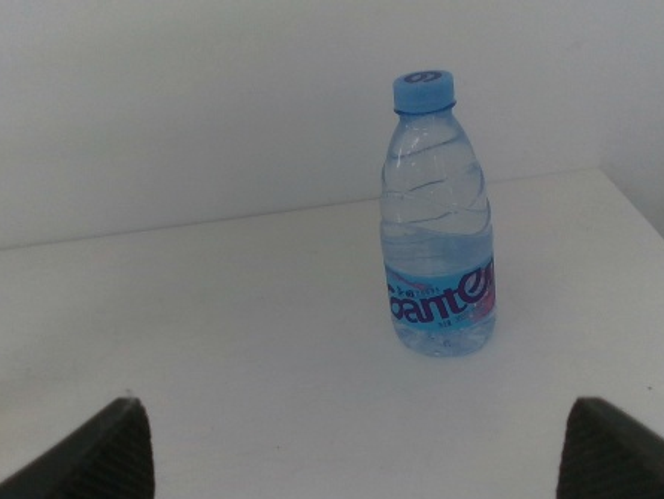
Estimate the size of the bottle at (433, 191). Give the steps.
Actual size ~ 16.3 cm
Edge pixels: (428, 72), (442, 354)
Size in pixels = sqrt((442 - 428)**2 + (354 - 72)**2) = 282 px
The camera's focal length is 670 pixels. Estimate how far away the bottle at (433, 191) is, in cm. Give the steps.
Depth = focal length * actual size / size in pixels = 670 * 16.3 / 282 = 38.7 cm
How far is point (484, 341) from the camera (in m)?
0.411
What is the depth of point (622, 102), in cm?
58.2
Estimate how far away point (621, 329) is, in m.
0.411
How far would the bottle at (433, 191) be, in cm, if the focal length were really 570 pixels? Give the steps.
Depth = focal length * actual size / size in pixels = 570 * 16.3 / 282 = 32.9 cm
